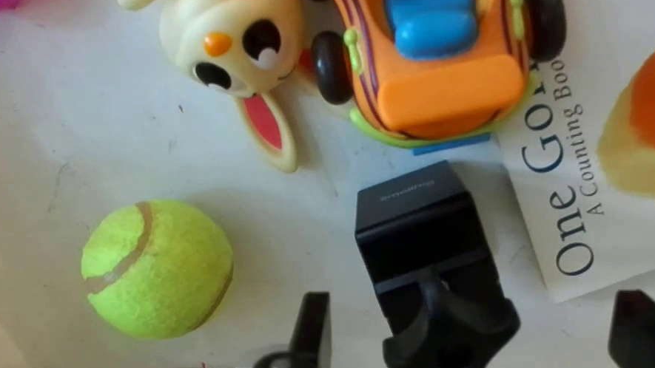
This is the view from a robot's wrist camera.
Please work out how wide the tennis ball located at (159, 266) is. Answer in centimetres. Roughly is fine.
6 centimeters
What's the distance from my viewpoint to the book located at (635, 215)? Answer in centimetres. Roughly is fine.
26 centimeters
Between the tennis ball located at (159, 266) and the orange toy car located at (454, 89), which is at greater depth?
the tennis ball
Give the 3D distance separating the bunny toy located at (228, 38) and the orange toy car located at (454, 89). Answer in centimetres. Roughly is fine.
8 centimeters
